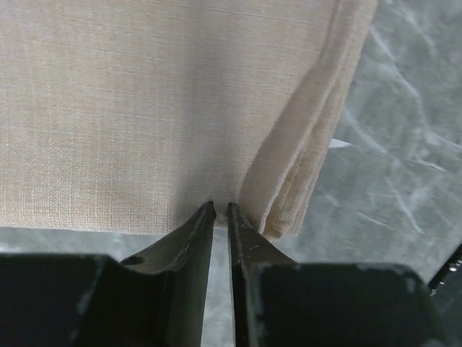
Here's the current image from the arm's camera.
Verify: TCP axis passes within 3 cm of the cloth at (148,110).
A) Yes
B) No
B)
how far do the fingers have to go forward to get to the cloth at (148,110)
0.022 m
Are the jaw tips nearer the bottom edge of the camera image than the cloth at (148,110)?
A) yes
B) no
A)
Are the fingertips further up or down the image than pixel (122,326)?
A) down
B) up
B)
